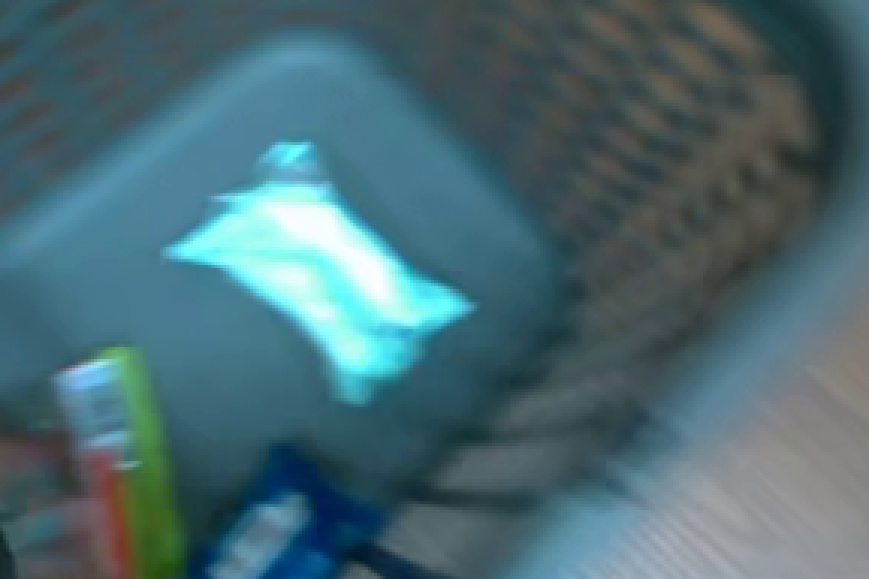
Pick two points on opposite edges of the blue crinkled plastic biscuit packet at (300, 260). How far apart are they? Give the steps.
Actual span: about 12.5 cm
Edge pixels: (234, 194), (407, 367)
Span in pixels = sqrt((407 - 234)^2 + (367 - 194)^2) = 245 px
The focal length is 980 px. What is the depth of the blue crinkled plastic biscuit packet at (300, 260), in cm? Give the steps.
Distance from the camera = focal length * actual span / span in pixels = 980 * 12.5 / 245 = 50.0 cm
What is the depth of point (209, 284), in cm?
48.5
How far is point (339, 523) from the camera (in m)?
0.443
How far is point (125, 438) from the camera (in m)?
0.437
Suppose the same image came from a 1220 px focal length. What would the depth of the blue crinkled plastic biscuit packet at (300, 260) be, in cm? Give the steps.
Distance from the camera = focal length * actual span / span in pixels = 1220 * 12.5 / 245 = 62.2 cm
